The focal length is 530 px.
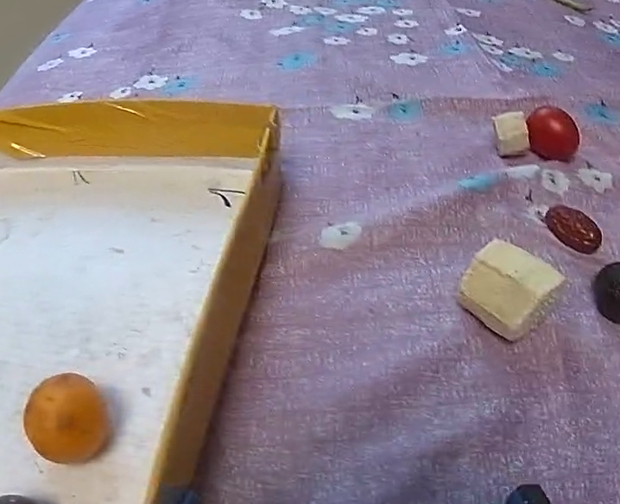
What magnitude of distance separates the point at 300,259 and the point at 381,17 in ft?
0.989

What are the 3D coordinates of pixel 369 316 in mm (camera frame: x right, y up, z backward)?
(24, -26, -211)

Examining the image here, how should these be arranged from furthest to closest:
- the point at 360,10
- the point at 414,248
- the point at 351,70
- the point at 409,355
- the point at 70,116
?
the point at 360,10 → the point at 351,70 → the point at 70,116 → the point at 414,248 → the point at 409,355

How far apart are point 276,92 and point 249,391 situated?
0.219m

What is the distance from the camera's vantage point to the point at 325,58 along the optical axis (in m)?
0.373

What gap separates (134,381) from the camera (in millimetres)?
194

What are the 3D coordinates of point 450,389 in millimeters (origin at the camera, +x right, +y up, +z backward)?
(51, -50, -185)

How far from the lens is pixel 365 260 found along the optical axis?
0.755ft

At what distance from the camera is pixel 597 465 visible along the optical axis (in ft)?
0.518

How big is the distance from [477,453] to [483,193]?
5.08 inches

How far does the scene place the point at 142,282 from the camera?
0.753ft

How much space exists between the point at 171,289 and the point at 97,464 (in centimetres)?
8.3

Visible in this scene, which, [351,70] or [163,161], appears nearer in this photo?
[163,161]

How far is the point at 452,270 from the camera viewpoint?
0.745ft

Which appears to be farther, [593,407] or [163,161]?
[163,161]

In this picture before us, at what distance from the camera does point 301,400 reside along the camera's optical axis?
187 millimetres

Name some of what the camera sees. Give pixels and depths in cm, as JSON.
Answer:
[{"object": "red tomato", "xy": [553, 132], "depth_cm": 26.3}, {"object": "bench", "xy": [402, 433], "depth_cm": 17.4}, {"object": "yellow-rimmed tray", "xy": [220, 277], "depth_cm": 17.7}, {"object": "reddish date", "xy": [573, 228], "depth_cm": 22.2}]

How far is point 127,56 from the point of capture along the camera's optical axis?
0.413 metres
